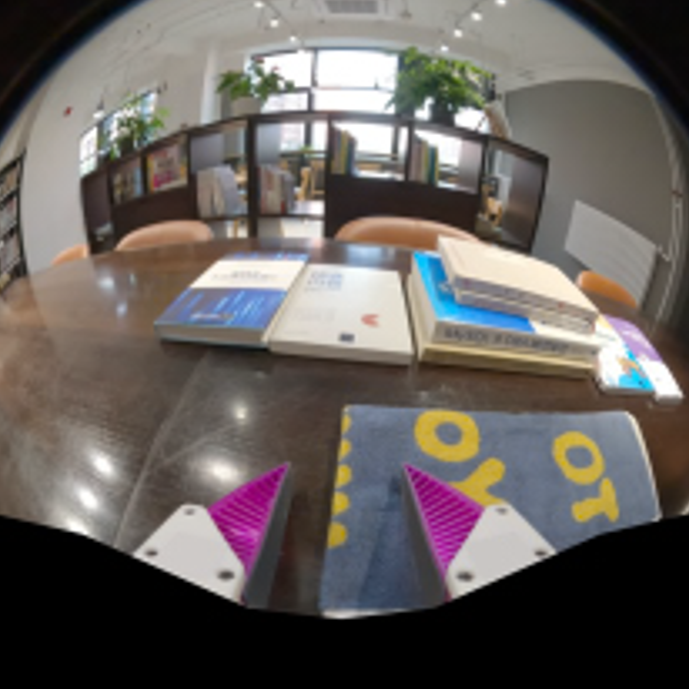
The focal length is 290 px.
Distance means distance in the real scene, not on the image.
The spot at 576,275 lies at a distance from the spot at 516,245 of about 2.3 m.
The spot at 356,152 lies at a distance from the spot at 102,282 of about 1.2 m.
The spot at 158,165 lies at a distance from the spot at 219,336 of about 1.7 m.
